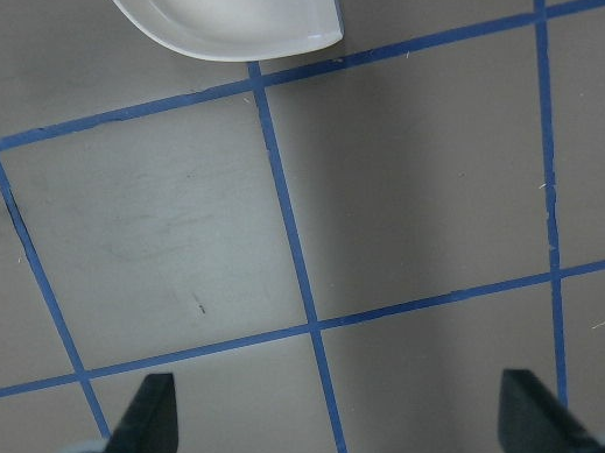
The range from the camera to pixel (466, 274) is 52.1 centimetres.
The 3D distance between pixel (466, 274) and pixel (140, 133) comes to 32.6 centimetres.
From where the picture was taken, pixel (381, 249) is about 51.0 centimetres away.
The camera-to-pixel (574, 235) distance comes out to 51.3 centimetres.
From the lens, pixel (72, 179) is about 48.0 centimetres away.
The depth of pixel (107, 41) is 44.8 centimetres.
